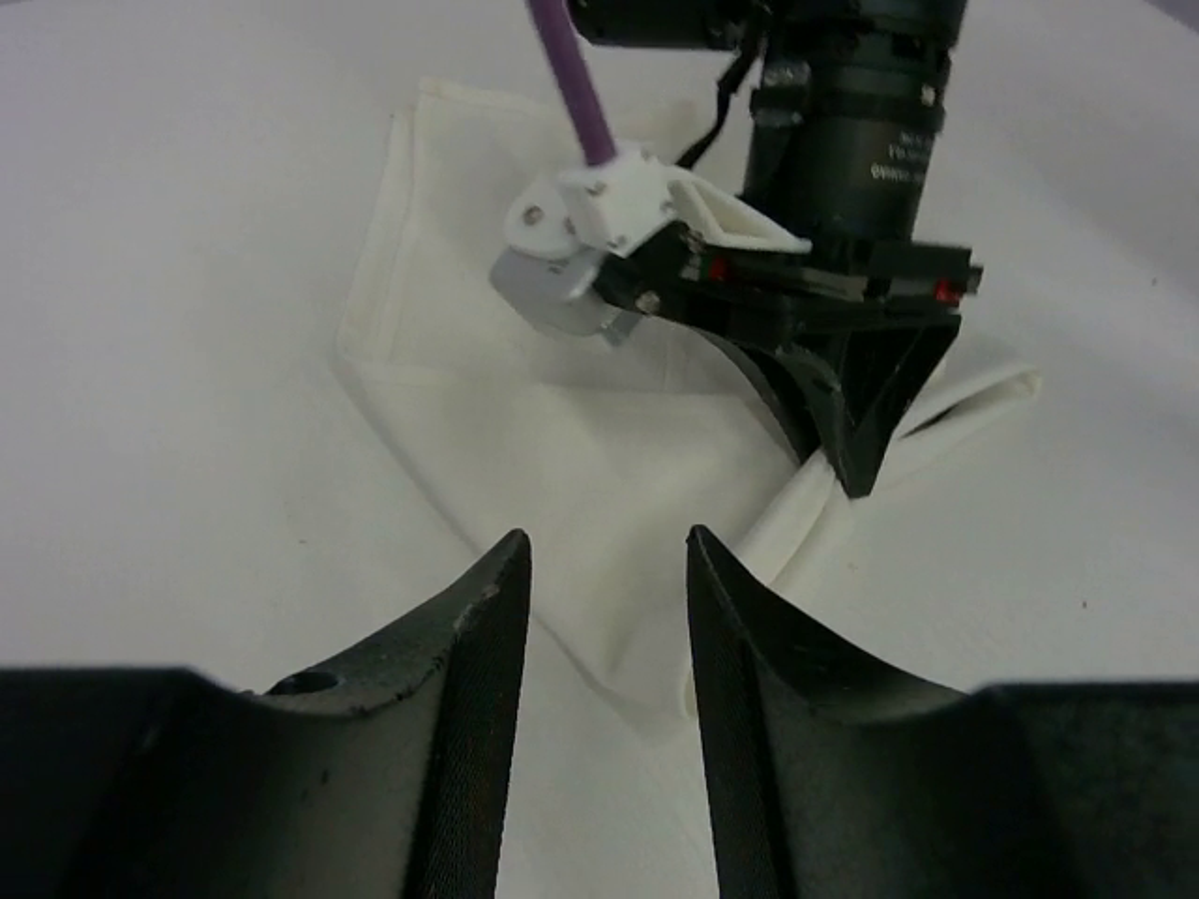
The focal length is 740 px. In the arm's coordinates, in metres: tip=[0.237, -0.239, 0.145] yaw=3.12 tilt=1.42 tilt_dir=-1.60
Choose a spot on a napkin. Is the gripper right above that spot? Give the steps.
Napkin: at (506, 375)
Spot straight below the gripper: (585, 698)
Error right in the image ≈ -0.038 m
Error up in the image ≈ 0.140 m
Image right, in the arm's axes = (cos(yaw), sin(yaw)) = (cos(3.12), sin(3.12)) = (-1.000, 0.022)
Image up, in the arm's axes = (-sin(yaw), cos(yaw)) = (-0.022, -1.000)
Move = error right * image right + error up * image up = -0.038 * (-1.000, 0.022) + 0.140 * (-0.022, -1.000) = (0.035, -0.141) m
New position = tip + move = (0.237, -0.239) + (0.035, -0.141) = (0.272, -0.380) m
Distance to move = sqrt(0.035^2 + (-0.141)^2) = 0.145 m
Lined up (within 0.02 m)? 0.145 >= 0.02, so no
